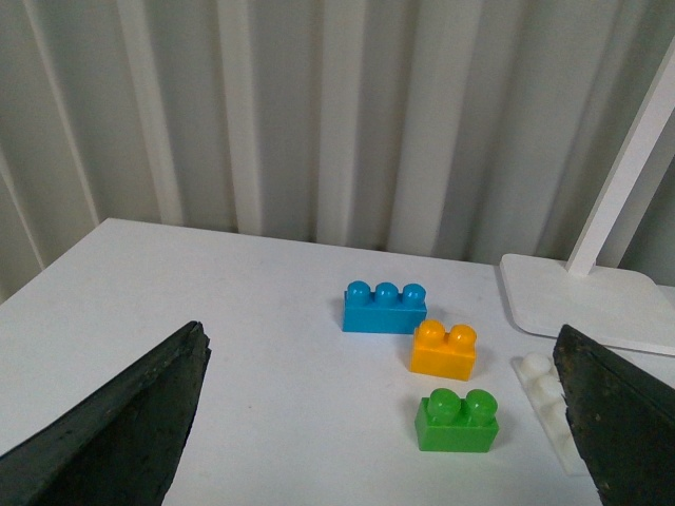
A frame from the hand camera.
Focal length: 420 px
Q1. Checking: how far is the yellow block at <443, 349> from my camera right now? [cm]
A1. Depth: 43.9 cm.

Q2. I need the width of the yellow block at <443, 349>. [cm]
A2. Roughly 6.6 cm.

